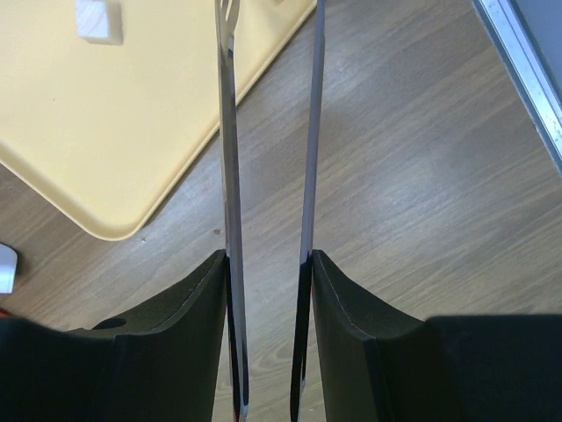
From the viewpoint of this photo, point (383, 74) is 244 millimeters away.
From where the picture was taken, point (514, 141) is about 248 millimeters away.
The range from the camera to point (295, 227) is 282 millimeters.
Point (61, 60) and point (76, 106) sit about 35 millimeters from each other.
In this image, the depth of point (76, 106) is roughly 270 millimeters.
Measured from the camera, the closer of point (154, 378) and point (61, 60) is point (154, 378).
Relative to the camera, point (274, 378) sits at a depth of 325 millimeters.
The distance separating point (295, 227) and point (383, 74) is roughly 132 millimeters.
